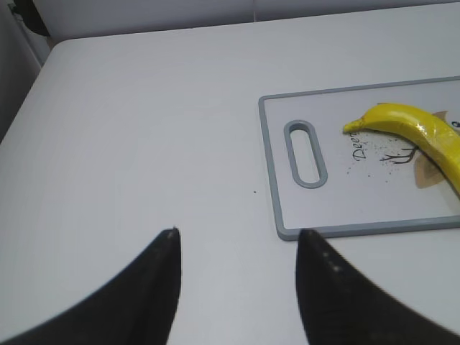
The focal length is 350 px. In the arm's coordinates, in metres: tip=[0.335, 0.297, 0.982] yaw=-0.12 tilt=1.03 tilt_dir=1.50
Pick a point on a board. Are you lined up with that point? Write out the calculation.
Board: pixel (287, 208)
Going straight down, the gripper lands: below the picture
Gap right in the picture ≈ 0.041 m
Gap up in the picture ≈ 0.154 m
Picture right, in the arm's axes = (cos(yaw), sin(yaw)) = (cos(-0.12), sin(-0.12)) = (0.993, -0.120)
Picture up, in the arm's axes = (-sin(yaw), cos(yaw)) = (0.120, 0.993)
Move = gap right × picture right + gap up × picture up = 0.041 × (0.993, -0.120) + 0.154 × (0.120, 0.993) = (0.059, 0.148) m
New position = tip + move = (0.335, 0.297) + (0.059, 0.148) = (0.394, 0.445) m
Distance to move = √(0.059² + 0.148²) = 0.159 m
Lined up (within 0.02 m)? 0.159 ≥ 0.02, so no
